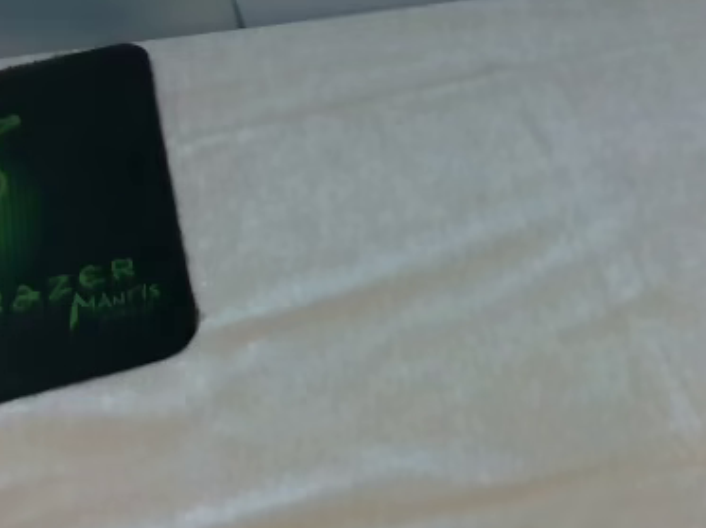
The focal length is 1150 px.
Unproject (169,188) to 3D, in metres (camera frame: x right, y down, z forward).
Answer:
(-0.091, -0.037, 0.585)

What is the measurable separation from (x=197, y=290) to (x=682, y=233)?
221mm

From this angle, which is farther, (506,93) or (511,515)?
(506,93)

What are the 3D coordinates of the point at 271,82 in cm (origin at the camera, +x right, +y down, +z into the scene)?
(-4.4, -9.8, 63.8)

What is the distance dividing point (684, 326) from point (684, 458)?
0.225 ft

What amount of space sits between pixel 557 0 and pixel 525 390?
0.930 feet

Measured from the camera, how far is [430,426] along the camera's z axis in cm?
45.6

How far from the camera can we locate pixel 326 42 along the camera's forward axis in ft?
2.159

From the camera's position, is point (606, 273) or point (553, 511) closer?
point (553, 511)

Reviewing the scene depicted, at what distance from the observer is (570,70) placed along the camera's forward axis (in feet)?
2.003

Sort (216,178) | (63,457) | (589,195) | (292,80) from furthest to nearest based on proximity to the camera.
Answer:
(292,80), (216,178), (589,195), (63,457)

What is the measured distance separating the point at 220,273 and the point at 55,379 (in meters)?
0.087

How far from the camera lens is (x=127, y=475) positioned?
0.461 metres

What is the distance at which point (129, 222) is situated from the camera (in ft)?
1.869

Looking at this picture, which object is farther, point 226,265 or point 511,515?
point 226,265

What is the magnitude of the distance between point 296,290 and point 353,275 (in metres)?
0.026

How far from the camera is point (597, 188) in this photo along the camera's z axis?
1.781 ft

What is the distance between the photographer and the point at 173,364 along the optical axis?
1.639 feet

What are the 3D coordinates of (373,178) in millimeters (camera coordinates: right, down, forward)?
(10, -42, 569)

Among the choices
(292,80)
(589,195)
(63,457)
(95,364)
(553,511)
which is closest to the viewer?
(553,511)

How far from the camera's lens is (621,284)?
0.496 meters

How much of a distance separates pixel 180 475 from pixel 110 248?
143mm

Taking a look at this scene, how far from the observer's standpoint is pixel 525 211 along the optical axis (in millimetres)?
538
